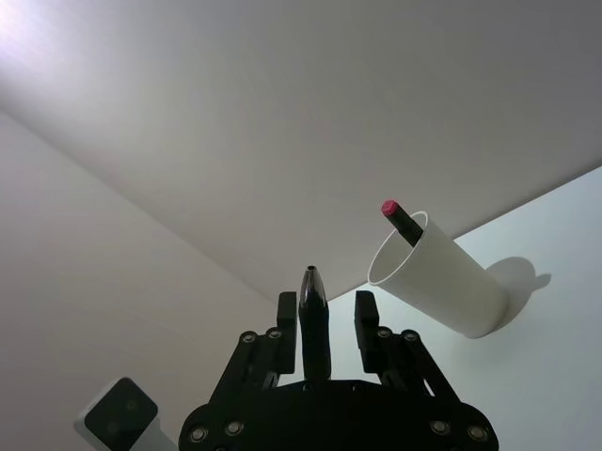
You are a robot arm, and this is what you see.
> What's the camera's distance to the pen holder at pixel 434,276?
That's 0.322 meters.
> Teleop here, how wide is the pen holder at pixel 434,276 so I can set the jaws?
Probably around 0.067 meters.
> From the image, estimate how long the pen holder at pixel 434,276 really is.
Around 0.130 meters long.
